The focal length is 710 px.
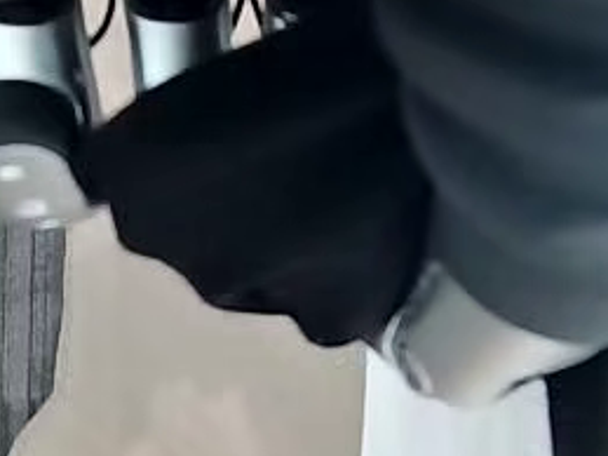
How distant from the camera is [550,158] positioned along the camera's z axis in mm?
69

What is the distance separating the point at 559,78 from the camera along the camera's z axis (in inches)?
2.50

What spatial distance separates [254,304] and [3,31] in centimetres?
5.7

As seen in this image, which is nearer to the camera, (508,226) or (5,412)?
(508,226)

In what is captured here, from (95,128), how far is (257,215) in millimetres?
30

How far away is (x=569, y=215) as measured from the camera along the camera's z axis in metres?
0.076

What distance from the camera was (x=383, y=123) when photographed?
0.294ft

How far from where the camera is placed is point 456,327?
0.101 metres

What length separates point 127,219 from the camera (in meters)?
0.104

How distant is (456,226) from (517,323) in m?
0.016

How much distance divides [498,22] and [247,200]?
45 millimetres

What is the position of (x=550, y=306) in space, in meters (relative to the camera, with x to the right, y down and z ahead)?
(0.030, 0.009, 0.090)

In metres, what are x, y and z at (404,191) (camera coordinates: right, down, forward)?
(0.013, -0.005, 0.094)

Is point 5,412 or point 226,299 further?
point 5,412

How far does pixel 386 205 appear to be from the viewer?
95 millimetres

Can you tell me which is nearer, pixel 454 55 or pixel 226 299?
pixel 454 55

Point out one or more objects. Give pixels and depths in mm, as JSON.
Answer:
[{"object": "black cloth", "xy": [268, 182], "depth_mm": 96}]

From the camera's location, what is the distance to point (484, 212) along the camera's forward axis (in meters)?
0.082
